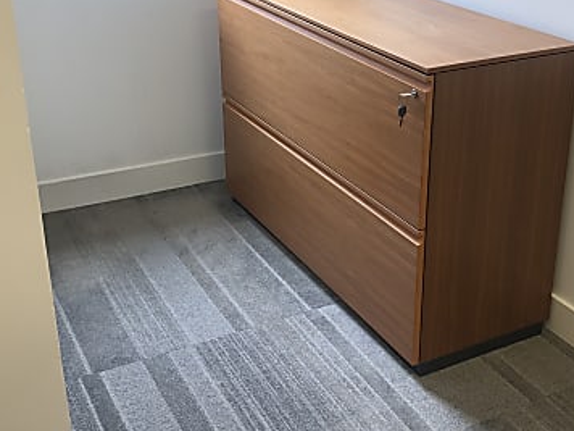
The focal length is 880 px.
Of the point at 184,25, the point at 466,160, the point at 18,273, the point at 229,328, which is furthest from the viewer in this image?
the point at 184,25

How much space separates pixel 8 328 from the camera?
1645 mm

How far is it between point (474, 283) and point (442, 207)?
0.27m

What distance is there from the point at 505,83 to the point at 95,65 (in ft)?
5.37

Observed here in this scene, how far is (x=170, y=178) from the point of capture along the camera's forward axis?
3430 mm

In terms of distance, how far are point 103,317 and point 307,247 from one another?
63 centimetres

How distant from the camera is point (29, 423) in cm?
173

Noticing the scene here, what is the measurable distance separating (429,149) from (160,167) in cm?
160

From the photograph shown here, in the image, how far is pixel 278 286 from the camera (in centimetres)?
275

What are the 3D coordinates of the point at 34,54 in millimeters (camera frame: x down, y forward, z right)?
(-547, 3045, -850)

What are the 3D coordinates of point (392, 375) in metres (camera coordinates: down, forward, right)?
(0.42, 2.33, 0.28)

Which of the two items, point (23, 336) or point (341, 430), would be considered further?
point (341, 430)

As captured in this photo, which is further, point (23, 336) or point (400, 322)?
point (400, 322)

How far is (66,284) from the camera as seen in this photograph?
279 centimetres

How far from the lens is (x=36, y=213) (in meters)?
1.59

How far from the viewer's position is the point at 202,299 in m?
2.70

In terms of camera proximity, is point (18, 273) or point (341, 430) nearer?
point (18, 273)

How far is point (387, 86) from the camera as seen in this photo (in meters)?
2.11

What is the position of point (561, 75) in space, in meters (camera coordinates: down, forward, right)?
(-0.34, 2.11, 0.67)

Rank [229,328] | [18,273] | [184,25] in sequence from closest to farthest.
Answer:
[18,273]
[229,328]
[184,25]

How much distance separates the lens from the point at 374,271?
7.77ft

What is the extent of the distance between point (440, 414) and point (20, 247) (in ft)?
3.65

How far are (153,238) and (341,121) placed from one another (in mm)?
974
